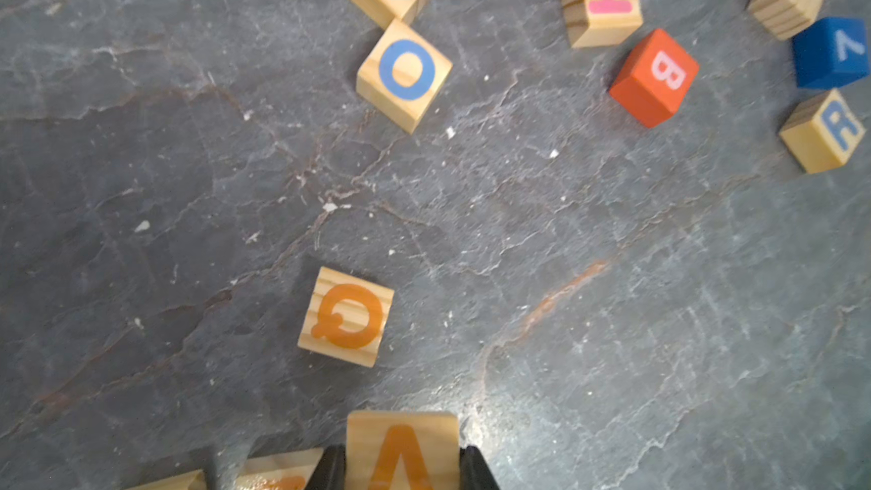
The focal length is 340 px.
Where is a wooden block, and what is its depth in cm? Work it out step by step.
Position in the image: (403, 447)
Endpoints: (345, 480), (459, 481)
Apparent size = √((459 − 345)² + (481 − 480)²) = 114 px
True size ≈ 2.8 cm
Depth = focal length × true size ÷ apparent size = 340 × 2.8 ÷ 114 = 8.4 cm
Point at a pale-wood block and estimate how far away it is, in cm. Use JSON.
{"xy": [272, 481], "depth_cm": 12.1}
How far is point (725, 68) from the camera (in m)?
0.188
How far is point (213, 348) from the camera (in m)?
0.133
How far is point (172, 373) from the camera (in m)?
0.130
